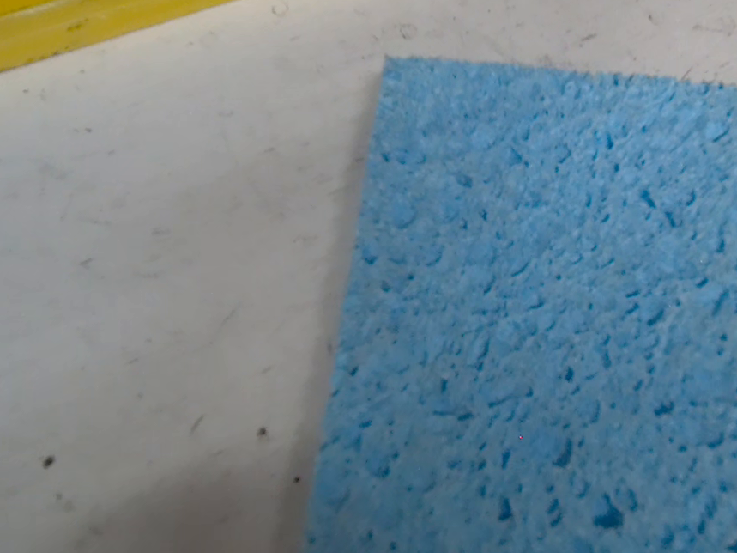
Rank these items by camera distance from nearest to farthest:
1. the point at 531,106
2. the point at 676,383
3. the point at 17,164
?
the point at 676,383, the point at 531,106, the point at 17,164

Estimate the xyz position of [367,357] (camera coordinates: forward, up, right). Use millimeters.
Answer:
(100, -13, 1)

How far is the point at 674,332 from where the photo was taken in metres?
0.090

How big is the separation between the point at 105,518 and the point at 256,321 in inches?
1.58

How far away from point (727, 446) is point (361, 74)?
102mm

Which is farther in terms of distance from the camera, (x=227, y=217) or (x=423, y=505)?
(x=227, y=217)

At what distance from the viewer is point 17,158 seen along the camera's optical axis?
0.480ft

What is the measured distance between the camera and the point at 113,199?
0.137 meters

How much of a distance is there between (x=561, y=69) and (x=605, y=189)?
3.3 cm

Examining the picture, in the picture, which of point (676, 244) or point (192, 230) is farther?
point (192, 230)

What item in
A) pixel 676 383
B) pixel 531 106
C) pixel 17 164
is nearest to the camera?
pixel 676 383

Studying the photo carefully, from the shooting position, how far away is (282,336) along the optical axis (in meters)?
0.119

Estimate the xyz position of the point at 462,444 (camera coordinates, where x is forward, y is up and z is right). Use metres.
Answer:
(0.091, -0.025, 0.015)

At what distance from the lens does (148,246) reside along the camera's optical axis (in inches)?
5.19

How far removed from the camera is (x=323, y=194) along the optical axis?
0.126m

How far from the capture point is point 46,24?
5.94 inches

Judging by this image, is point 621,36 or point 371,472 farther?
point 621,36

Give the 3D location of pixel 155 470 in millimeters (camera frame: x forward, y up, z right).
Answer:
(117, -33, -36)

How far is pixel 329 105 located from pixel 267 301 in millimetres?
42

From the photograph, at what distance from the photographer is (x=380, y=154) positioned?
116 millimetres

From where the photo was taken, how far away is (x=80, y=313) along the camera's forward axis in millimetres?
131

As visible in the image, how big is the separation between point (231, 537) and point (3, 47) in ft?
0.369

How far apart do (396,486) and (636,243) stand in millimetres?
57
